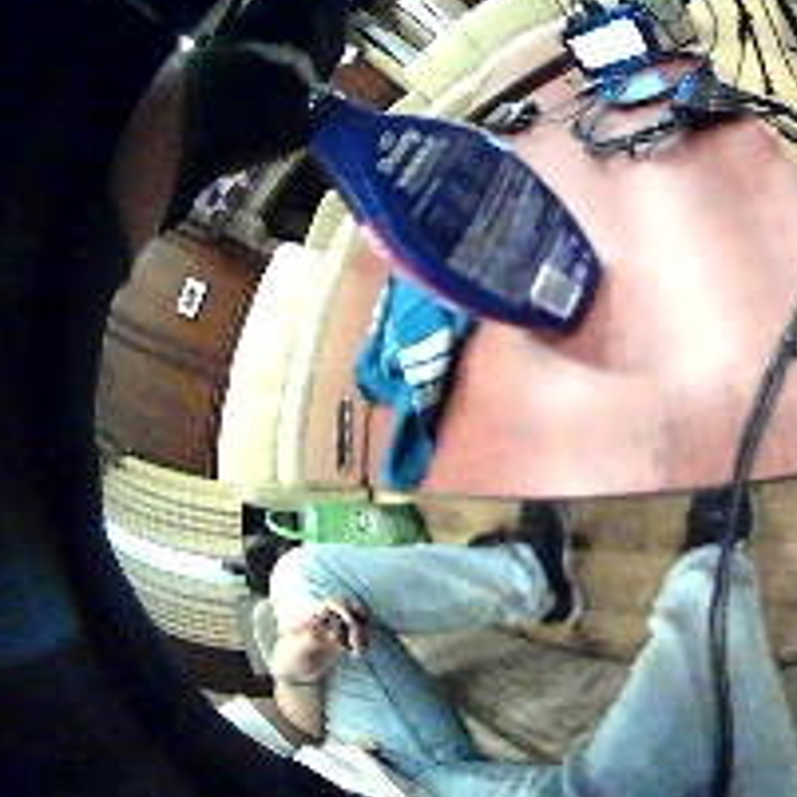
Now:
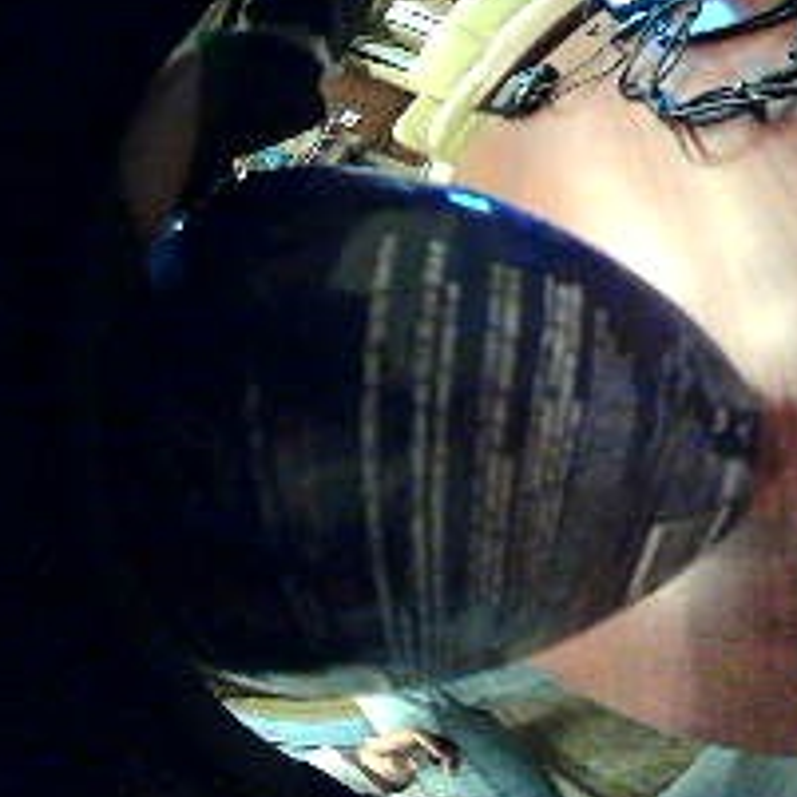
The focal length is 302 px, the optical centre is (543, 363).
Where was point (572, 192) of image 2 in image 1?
hidden
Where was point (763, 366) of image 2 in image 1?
[605, 254]
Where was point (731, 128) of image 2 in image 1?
[617, 159]
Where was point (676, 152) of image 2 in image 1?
[588, 171]
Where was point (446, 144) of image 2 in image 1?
hidden
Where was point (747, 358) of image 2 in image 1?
[599, 252]
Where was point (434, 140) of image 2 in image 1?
hidden
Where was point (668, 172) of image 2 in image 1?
[581, 183]
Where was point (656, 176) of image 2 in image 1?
[575, 180]
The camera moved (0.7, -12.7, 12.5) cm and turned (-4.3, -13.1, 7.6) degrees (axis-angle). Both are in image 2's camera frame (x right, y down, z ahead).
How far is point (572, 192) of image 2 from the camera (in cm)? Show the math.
Same point in image 1: hidden, so can't triangulate
Depth by eye: about 21.6 cm
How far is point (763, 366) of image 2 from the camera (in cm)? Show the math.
Same point in image 1: (605, 254)
Lens distortion: too large to triangulate
Depth by eye: about 10.4 cm
